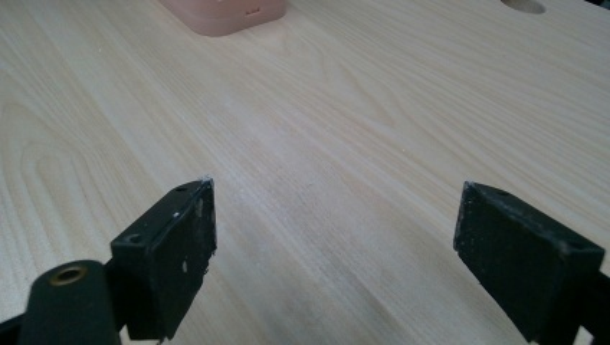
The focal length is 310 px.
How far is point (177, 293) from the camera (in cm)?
7.3
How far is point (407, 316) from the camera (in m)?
0.123
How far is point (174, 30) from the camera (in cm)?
22.9
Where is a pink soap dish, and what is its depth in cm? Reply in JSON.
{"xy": [215, 17], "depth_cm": 22.2}
